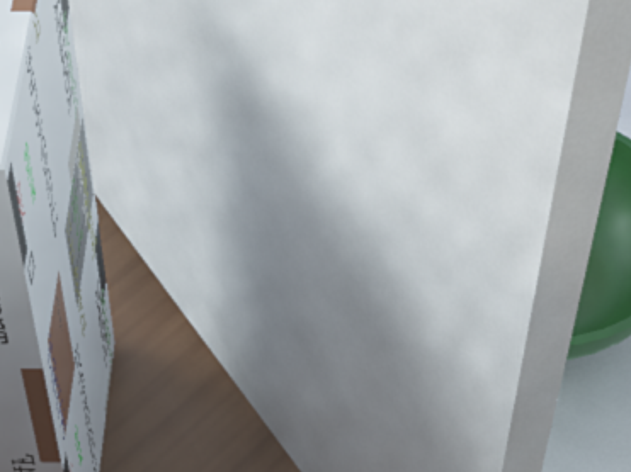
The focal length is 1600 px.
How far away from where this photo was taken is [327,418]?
1.406 ft

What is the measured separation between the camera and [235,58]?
0.382 metres

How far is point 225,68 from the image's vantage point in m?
0.390

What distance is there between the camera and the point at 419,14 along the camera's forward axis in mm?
296

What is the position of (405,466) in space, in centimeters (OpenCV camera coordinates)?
(2.2, 5.7, 39.3)

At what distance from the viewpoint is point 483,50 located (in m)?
0.281

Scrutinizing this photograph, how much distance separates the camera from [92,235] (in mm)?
444

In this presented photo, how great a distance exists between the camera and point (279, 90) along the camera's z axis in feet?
1.203

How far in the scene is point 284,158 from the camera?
1.248 feet

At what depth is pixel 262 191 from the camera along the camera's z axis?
402 mm
